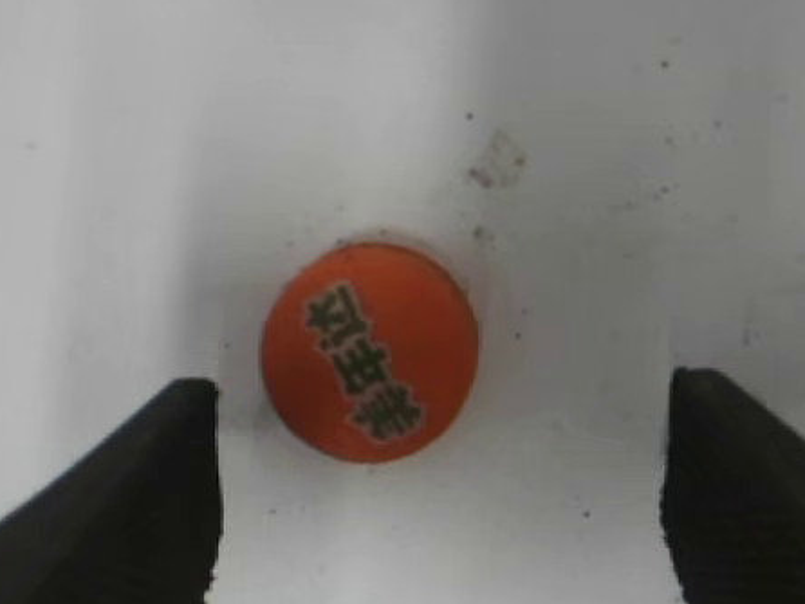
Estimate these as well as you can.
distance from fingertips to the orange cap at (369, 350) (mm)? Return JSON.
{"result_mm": 19}

